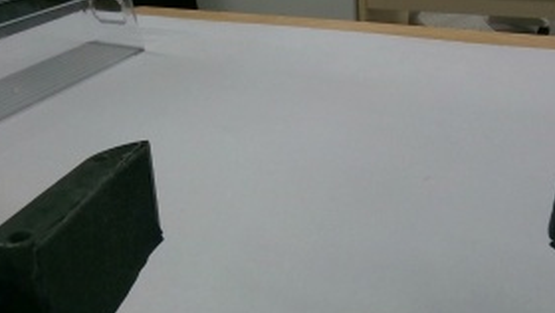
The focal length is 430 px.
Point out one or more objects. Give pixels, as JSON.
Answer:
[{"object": "clear tray", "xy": [2, 80]}]

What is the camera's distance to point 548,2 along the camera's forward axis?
1223 millimetres

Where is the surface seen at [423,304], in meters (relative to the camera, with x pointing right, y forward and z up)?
(0.062, 0.181, -0.062)

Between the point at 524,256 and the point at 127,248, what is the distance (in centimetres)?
17.8

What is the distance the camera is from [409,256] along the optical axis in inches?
7.94

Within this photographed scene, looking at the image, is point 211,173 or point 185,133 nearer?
point 211,173

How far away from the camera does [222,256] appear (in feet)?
0.72

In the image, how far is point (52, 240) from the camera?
0.07 metres

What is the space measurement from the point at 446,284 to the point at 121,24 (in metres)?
0.41

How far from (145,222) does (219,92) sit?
0.30 metres

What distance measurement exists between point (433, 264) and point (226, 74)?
0.907ft

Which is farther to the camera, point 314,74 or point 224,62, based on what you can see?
point 224,62

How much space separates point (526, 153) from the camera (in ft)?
0.82

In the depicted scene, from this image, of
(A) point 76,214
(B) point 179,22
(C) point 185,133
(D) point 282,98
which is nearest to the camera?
(A) point 76,214

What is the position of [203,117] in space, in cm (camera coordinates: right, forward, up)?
(-5.8, 34.4, 3.1)

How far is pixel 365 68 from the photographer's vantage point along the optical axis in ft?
1.24

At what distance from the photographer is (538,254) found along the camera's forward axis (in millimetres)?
190

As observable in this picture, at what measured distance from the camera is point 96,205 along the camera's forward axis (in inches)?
2.95
